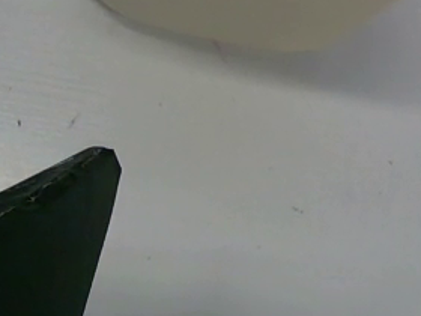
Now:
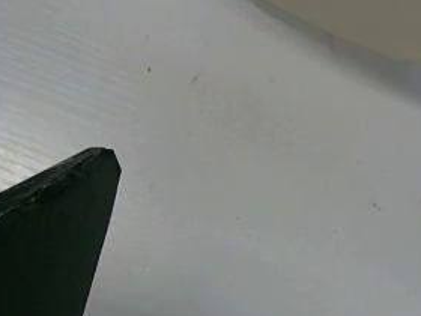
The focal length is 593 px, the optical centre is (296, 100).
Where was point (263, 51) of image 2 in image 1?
[146, 75]
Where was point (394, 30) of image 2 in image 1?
[278, 27]
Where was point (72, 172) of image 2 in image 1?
on the gripper
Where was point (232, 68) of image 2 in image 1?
[114, 101]
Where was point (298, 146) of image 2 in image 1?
[203, 168]
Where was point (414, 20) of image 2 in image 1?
[292, 14]
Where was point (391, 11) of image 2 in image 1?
[266, 9]
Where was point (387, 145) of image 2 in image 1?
[300, 144]
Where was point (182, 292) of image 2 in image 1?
out of view
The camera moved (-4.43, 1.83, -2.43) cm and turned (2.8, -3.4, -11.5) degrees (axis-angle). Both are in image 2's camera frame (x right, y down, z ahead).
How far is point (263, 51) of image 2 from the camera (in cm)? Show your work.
Match in image 1: (146, 75)
Lens distortion: small
With the camera's turn undone = (146, 75) rotated by (-2.8, 3.4, 11.5) degrees = (188, 78)
Disparity in x = 188 - 263 = -75 px
Pixels from centre = 188 - 296 = -108 px
Depth = (focal length * move right - pixels from centre * move ahead) / disparity = (593 * (-4.43) - (-108) * (-2.43)) / (-75) = (-2626.99 - 262.44) / (-75) = -2889.43 / (-75) = 38.5 cm
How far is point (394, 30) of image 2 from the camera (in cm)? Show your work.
Match in image 1: (278, 27)
Lens distortion: small
With the camera's turn undone = (278, 27) rotated by (-2.8, 3.4, 11.5) degrees = (325, 57)
Disparity in x = 325 - 394 = -69 px
Pixels from centre = 325 - 296 = 29 px
Depth = (focal length * move right - pixels from centre * move ahead) / disparity = (593 * (-4.43) - 29 * (-2.43)) / (-69) = (-2626.99 - (-70.47)) / (-69) = -2556.52 / (-69) = 37.1 cm
